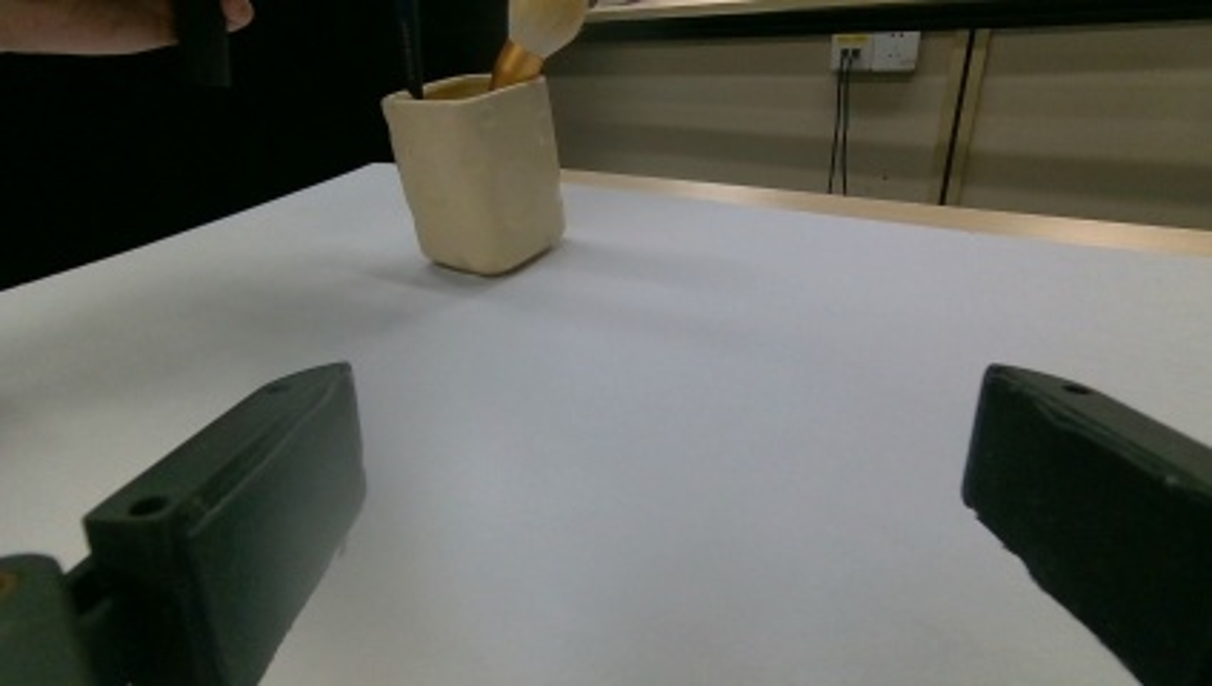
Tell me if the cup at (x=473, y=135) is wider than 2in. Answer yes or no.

Yes

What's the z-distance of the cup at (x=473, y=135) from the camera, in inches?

Roughly 13.6in

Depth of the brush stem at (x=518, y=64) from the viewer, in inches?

Roughly 14.4in

